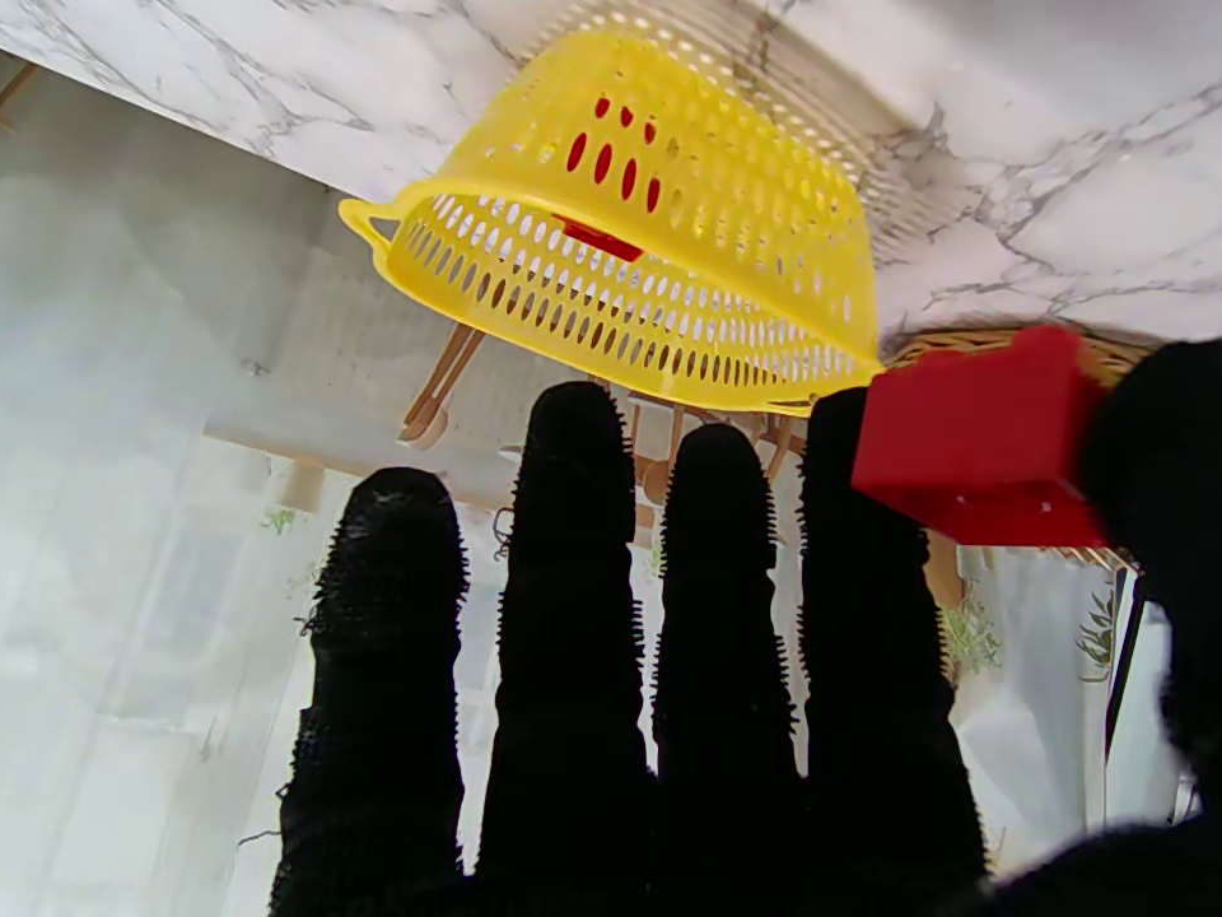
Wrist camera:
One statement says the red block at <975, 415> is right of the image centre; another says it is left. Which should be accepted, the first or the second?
the first
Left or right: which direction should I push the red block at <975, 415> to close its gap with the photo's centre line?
left
